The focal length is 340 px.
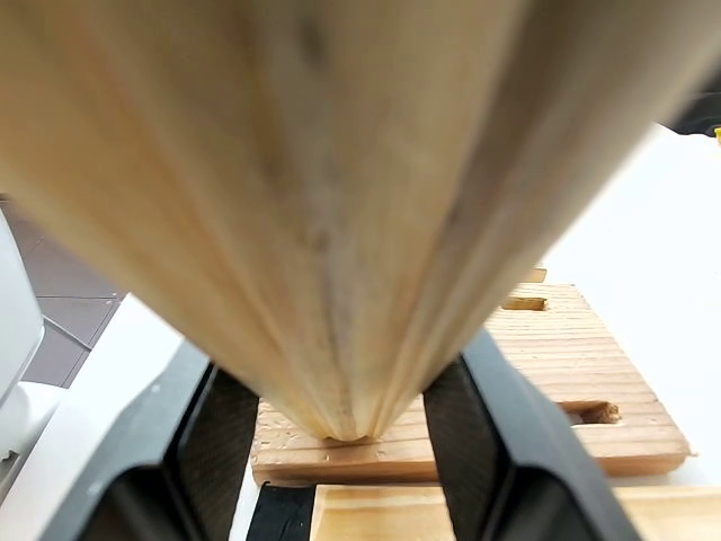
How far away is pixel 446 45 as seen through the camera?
3.1 centimetres

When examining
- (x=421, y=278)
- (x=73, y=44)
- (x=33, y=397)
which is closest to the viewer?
(x=73, y=44)

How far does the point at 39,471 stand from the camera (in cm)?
18.4

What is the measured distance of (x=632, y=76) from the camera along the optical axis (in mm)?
34

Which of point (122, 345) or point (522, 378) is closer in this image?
point (522, 378)

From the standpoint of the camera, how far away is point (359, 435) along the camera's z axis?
0.327 ft

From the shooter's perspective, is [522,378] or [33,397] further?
[33,397]

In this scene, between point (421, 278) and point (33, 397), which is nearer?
point (421, 278)

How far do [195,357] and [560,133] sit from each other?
0.229 ft

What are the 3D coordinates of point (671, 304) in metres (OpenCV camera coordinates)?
(0.245, 0.012, 0.263)

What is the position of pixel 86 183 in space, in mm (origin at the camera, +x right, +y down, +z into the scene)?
(-30, -12, 38)

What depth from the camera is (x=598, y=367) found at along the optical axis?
0.186m

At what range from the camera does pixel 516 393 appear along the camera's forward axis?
2.43 inches

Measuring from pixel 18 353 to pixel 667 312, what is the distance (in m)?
0.423

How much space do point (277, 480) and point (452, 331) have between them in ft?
0.341

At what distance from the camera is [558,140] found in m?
0.038

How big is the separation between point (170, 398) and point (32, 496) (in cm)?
19.8

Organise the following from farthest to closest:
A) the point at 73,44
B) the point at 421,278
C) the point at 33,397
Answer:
the point at 33,397 → the point at 421,278 → the point at 73,44

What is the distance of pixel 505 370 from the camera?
66 mm

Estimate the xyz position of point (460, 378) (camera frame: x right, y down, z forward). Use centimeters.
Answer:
(2.0, 1.7, 6.6)

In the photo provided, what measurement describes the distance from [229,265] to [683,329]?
325 millimetres

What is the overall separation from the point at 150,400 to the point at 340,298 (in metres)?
0.040

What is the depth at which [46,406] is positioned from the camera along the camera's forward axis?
207 mm
